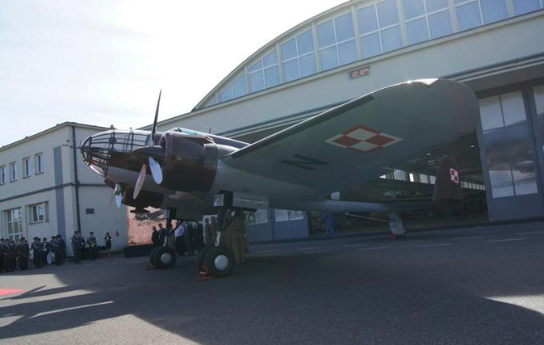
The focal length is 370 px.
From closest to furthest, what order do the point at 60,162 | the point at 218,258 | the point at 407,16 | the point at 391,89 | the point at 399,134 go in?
the point at 391,89 < the point at 399,134 < the point at 218,258 < the point at 407,16 < the point at 60,162

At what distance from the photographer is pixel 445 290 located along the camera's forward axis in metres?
4.98

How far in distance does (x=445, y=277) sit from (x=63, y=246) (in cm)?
2133

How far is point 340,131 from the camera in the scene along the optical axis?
6406mm

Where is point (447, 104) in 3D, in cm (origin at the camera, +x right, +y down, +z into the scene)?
(262, -101, 552)

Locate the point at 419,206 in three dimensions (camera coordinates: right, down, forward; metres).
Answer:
(5.52, 1.27, 13.85)

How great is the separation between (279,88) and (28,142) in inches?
851

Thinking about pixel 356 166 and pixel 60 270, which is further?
pixel 60 270

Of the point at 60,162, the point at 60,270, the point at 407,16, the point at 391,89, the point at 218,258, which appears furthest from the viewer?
the point at 60,162

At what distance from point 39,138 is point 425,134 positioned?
29772 millimetres

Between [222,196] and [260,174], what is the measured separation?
99 cm

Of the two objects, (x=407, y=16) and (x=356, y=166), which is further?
(x=407, y=16)

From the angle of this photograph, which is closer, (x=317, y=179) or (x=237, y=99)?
(x=317, y=179)

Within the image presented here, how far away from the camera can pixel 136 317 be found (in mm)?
4941

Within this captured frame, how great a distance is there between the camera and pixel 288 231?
76.6ft

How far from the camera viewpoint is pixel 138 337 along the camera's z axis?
4008 millimetres

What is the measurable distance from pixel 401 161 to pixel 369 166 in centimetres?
68

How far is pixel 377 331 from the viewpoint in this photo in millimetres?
3541

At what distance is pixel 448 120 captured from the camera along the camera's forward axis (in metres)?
5.90

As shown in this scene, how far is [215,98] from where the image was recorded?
29734 mm

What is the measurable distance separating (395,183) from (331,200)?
16.9 m

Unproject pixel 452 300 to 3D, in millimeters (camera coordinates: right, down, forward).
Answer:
(2163, 1539, 4434)

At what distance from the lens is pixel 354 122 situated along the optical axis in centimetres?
612
